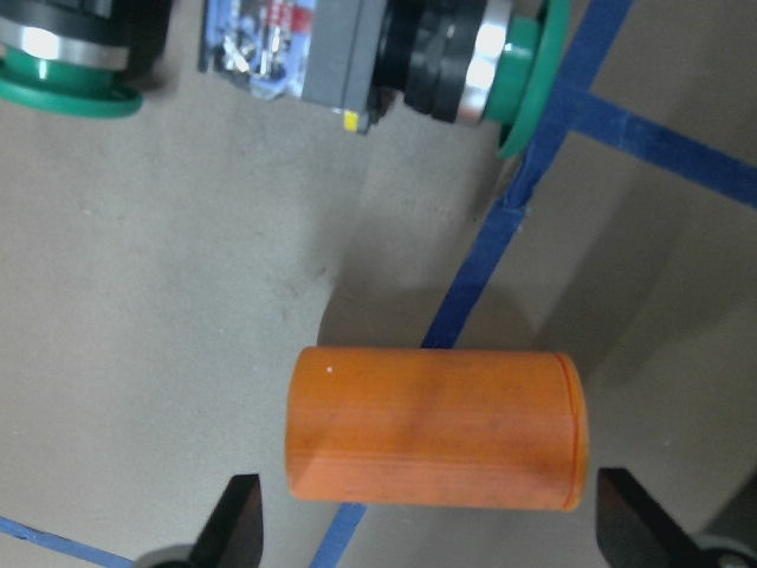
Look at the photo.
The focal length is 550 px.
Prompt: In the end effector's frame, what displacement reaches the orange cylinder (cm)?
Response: left 0.4, up 2.1, back 1.1

